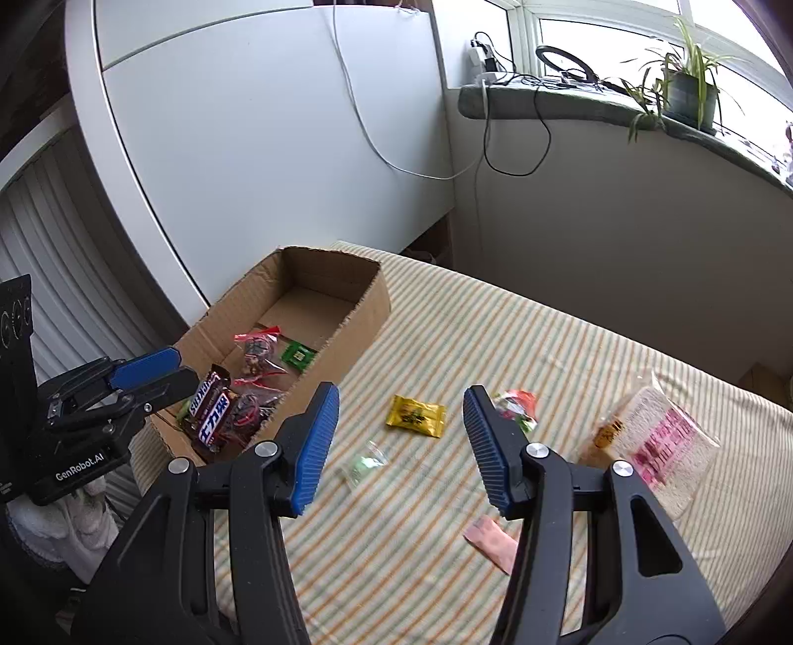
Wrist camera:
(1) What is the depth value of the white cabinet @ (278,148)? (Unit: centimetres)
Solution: 34.6
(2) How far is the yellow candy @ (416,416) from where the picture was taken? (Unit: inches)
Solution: 9.2
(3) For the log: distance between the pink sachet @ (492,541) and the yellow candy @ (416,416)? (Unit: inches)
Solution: 4.6
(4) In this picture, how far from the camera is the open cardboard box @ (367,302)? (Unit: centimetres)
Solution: 27.2
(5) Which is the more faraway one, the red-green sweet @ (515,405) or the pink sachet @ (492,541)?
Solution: red-green sweet
